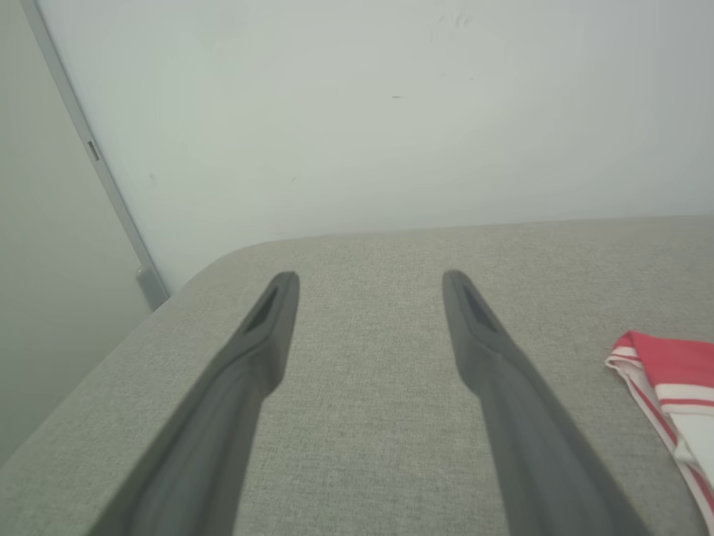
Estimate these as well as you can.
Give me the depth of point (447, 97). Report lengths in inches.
I'd say 22in.
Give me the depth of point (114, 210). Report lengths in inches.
I'd say 31in.
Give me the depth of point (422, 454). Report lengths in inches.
I'd say 9in.
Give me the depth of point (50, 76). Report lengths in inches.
I'd say 25in.
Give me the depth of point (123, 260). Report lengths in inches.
I'd say 32in.
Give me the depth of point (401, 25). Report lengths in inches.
I'd say 20in.
